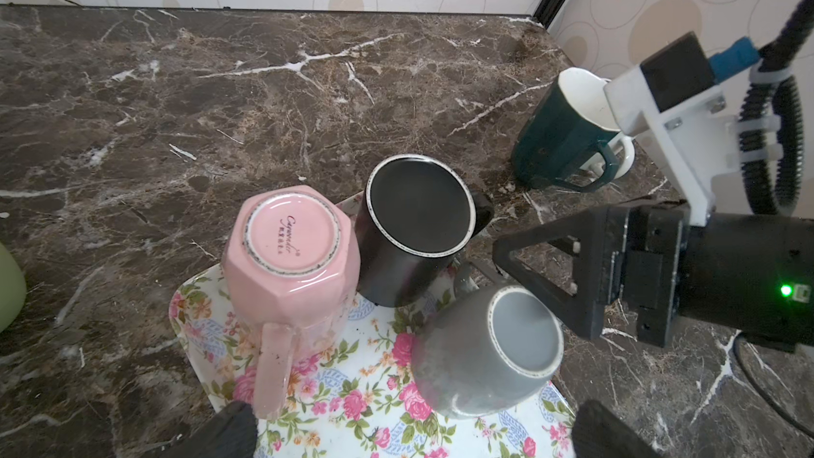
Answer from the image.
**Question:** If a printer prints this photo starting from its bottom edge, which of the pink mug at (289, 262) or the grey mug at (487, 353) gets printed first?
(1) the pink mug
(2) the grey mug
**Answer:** 2

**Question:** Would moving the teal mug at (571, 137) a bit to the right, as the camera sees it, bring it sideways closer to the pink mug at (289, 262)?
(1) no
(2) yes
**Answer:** 1

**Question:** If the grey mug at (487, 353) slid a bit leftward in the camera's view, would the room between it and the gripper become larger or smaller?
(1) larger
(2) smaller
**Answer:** 2

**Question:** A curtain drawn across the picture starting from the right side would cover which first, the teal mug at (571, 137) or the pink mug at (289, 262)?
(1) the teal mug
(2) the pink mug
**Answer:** 1

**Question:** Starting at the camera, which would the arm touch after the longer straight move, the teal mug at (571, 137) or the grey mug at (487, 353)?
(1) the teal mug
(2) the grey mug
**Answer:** 1

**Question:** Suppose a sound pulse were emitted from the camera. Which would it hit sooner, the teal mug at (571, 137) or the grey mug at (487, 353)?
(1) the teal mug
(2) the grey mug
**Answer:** 2

